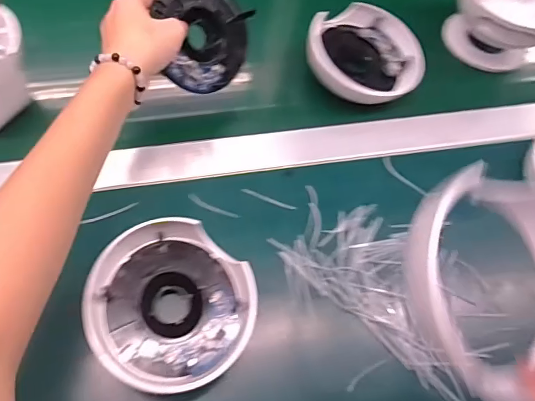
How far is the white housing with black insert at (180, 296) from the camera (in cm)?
32.6
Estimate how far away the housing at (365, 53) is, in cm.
45.8
